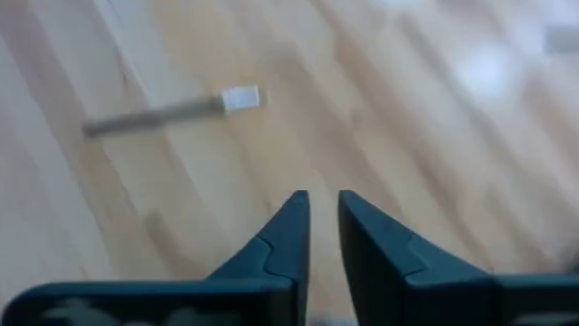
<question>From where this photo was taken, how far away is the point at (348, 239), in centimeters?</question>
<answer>Around 9.4 centimeters.</answer>
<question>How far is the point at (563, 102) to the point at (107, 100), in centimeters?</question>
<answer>Somewhere around 43.4 centimeters.</answer>
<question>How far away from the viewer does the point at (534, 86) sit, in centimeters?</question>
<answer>It's 34.8 centimeters away.</answer>
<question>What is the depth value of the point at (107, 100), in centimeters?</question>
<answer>I'd estimate 26.8 centimeters.</answer>
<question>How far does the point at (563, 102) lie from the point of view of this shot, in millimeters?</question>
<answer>Its depth is about 348 millimeters.</answer>
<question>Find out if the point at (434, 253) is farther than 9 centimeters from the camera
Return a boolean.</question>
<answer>False</answer>
